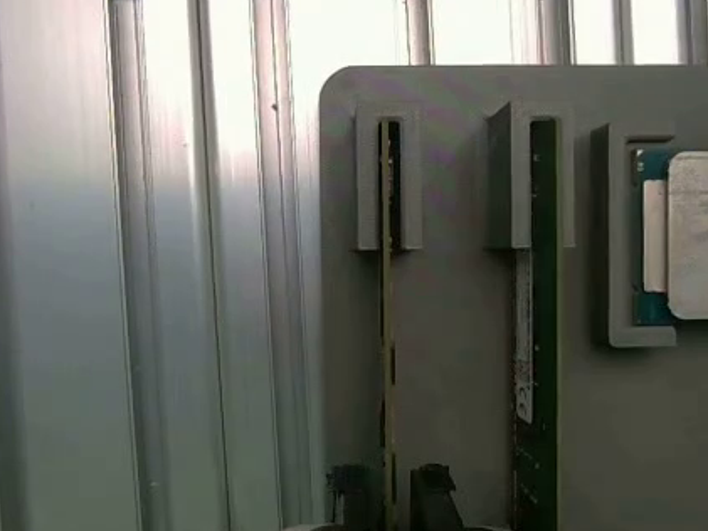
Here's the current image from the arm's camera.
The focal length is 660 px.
[request] depth of the spot at <195, 78>
Measure in inches. Answer in a sentence.
[reply] It's about 7.2 inches away.
[request] At what distance from the camera does the spot at <466, 120> appear in inches? Tell me briefly.
[reply] Looks like 7.0 inches.
[request] For this image, determine the depth of the spot at <501, 323>. Measure in inches. Tell me briefly.
[reply] Depth: 7.0 inches.
